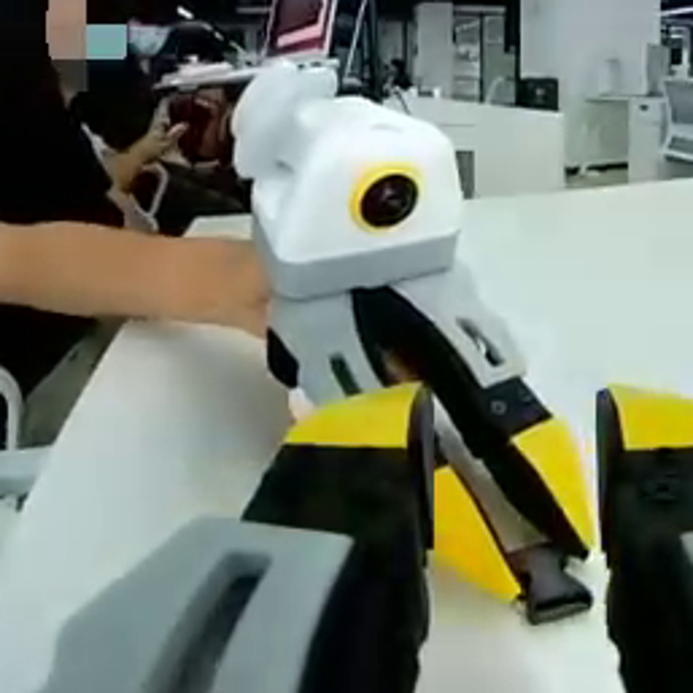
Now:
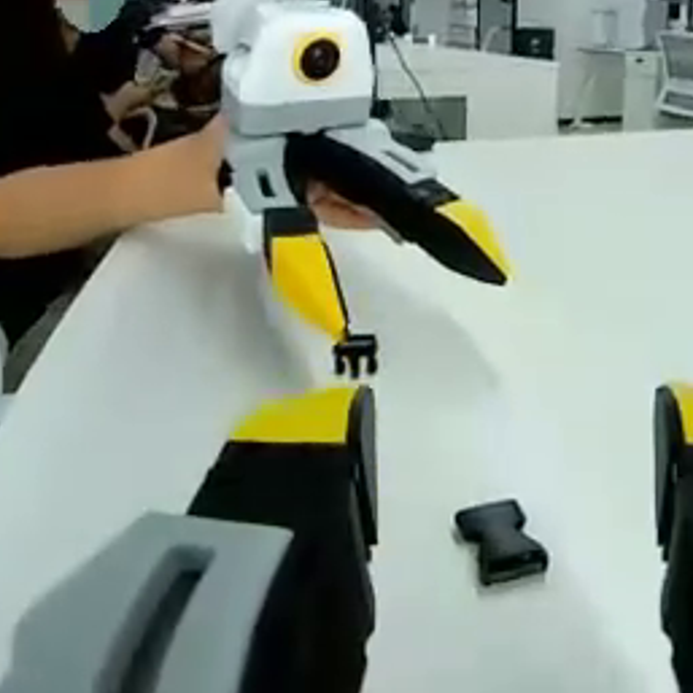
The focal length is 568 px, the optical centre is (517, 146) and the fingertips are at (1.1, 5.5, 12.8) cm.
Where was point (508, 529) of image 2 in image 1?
[553, 570]
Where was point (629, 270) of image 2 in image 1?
[647, 320]
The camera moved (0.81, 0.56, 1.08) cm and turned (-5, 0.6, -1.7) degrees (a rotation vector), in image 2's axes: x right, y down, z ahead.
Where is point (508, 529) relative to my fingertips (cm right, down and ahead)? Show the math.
In image 1: (553, 570)
Lens distortion: too large to triangulate
Depth by eye ≈ 13.3 cm
Right of the camera ≈ -0.3 cm
Down from the camera ≈ 10.8 cm
Offset = (right, down, depth) - fingertips = (-0.3, 10.8, 13.3) - (1.1, 5.5, 12.8) = (-1.4, 5.3, 0.5) cm
Between the fingers? no
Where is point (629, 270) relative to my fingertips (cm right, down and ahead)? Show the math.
In image 1: (647, 320)
Lens distortion: small
With the camera's turn undone = (647, 320) rotated by (5, -0.6, 1.7) degrees = (634, 270)
Shift in x = 634 - 629 = 5 px, too small to triangulate
Depth by eye ≈ 34.1 cm
Right of the camera ≈ 6.9 cm
Down from the camera ≈ 7.8 cm
Offset = (right, down, depth) - fingertips = (6.9, 7.8, 34.1) - (1.1, 5.5, 12.8) = (5.8, 2.3, 21.3) cm
Between the fingers? no
